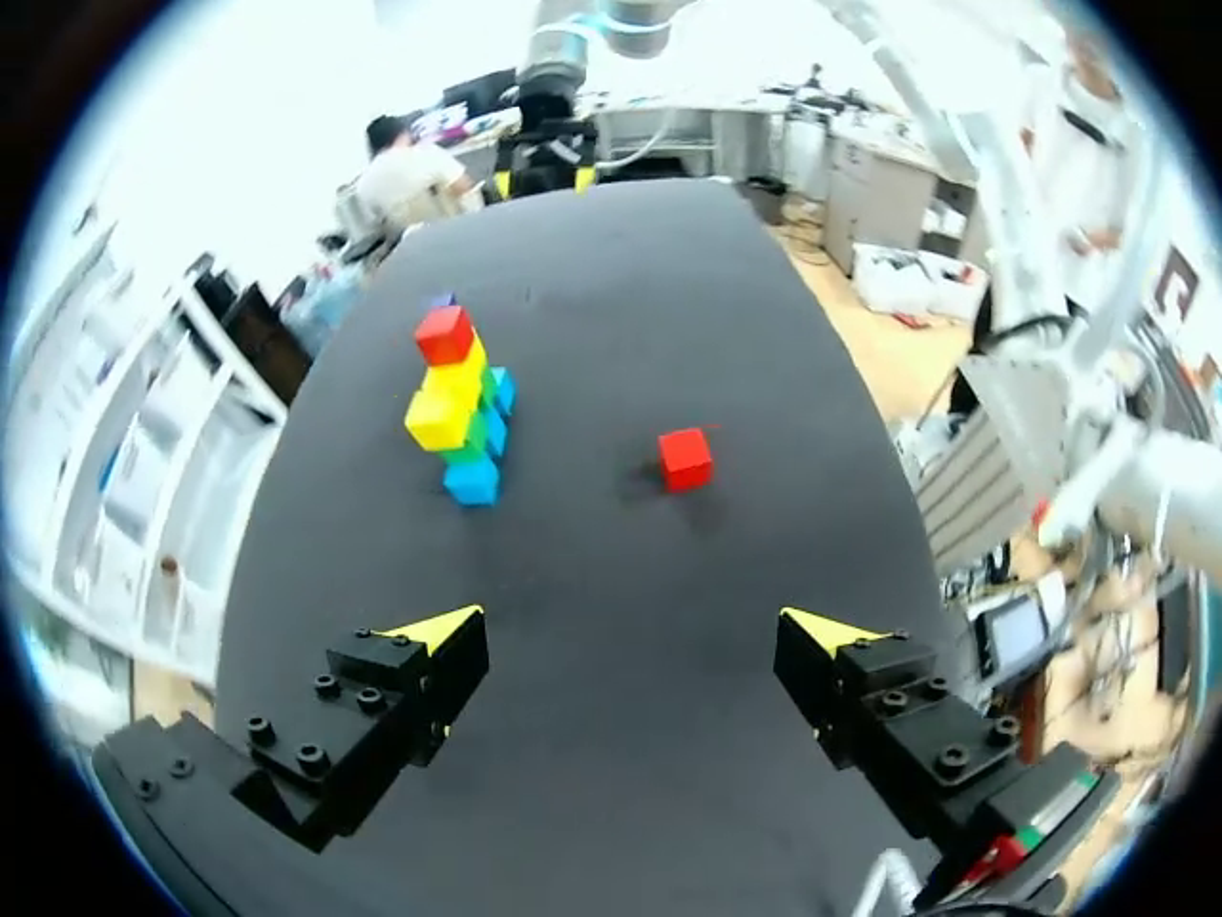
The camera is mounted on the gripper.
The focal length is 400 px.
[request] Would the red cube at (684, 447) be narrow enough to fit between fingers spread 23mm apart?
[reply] no
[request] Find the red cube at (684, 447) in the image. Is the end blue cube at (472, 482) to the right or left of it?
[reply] left
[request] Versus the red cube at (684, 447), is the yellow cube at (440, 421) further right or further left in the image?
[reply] left
